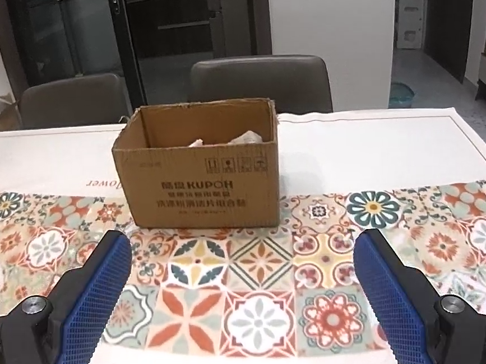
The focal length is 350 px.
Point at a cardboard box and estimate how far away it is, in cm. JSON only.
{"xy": [175, 185], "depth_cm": 48.2}
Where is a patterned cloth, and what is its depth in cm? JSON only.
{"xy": [281, 291], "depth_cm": 41.8}
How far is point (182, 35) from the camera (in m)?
3.503
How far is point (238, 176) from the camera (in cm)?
46.6
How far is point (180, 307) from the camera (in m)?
0.407
